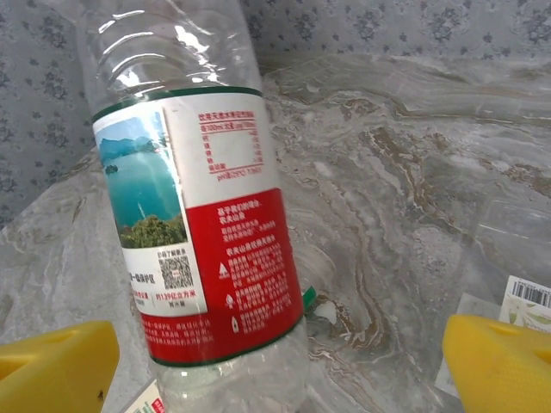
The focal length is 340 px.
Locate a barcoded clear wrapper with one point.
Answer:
[521, 301]

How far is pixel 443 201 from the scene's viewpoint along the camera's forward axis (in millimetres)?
336

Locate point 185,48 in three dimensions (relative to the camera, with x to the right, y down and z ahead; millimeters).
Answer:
(-27, -47, 98)

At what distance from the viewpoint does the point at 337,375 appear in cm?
26.6

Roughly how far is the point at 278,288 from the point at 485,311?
0.223 meters

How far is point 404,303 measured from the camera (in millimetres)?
286

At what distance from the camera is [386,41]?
534 mm

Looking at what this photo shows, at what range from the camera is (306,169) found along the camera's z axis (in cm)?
41.8

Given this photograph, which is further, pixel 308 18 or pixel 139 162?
pixel 308 18

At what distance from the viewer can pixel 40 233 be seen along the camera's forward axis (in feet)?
1.612

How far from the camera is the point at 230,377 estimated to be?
0.116 meters

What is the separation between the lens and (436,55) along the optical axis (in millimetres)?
510

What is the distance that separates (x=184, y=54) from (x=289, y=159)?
0.344 m

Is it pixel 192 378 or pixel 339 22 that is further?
pixel 339 22

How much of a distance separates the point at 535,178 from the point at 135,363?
426 mm

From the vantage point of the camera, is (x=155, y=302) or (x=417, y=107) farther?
(x=417, y=107)

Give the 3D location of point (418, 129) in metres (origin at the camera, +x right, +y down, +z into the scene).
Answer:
(0.173, -0.094, 0.408)
